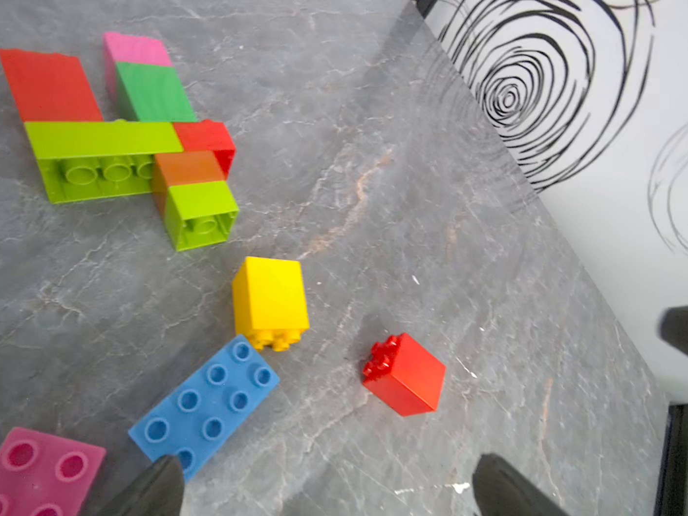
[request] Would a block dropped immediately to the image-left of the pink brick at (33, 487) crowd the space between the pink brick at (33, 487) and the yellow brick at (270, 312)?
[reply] no
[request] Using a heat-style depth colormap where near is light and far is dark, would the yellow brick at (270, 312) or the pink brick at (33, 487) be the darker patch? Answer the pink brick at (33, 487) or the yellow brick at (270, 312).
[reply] the yellow brick
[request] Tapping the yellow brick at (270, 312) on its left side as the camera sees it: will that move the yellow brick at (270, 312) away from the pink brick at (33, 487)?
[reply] yes
